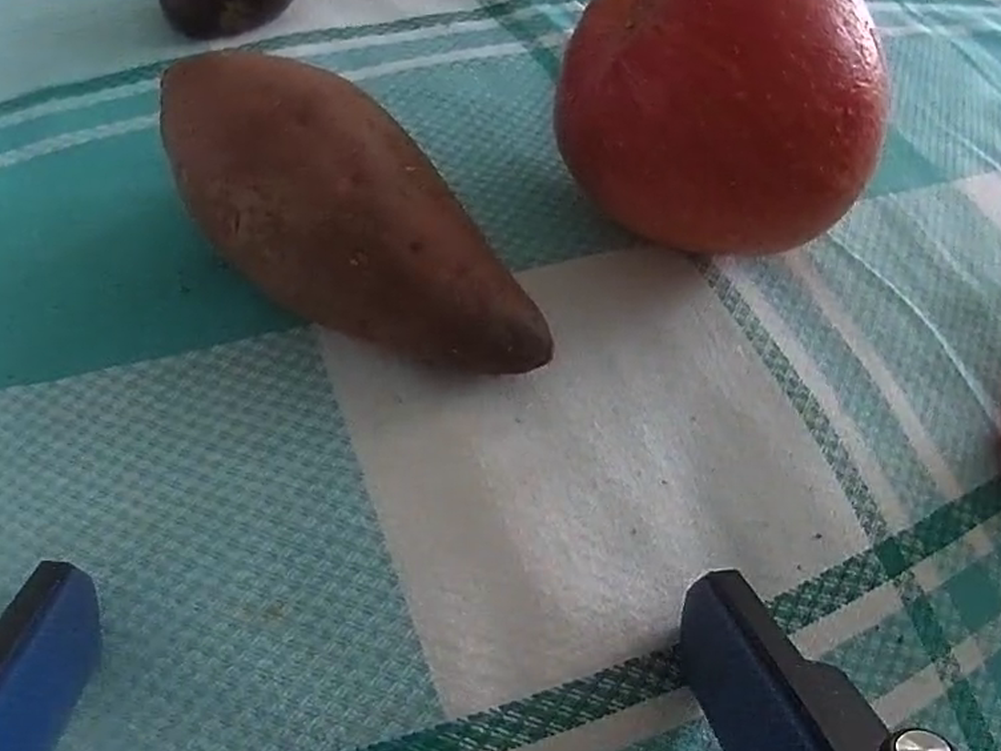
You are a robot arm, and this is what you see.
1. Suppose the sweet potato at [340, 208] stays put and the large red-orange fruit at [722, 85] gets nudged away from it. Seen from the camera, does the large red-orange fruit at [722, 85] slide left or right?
right
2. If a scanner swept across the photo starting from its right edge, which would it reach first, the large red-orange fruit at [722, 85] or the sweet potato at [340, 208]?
the large red-orange fruit
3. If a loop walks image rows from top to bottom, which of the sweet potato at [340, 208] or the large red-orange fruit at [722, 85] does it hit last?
the sweet potato
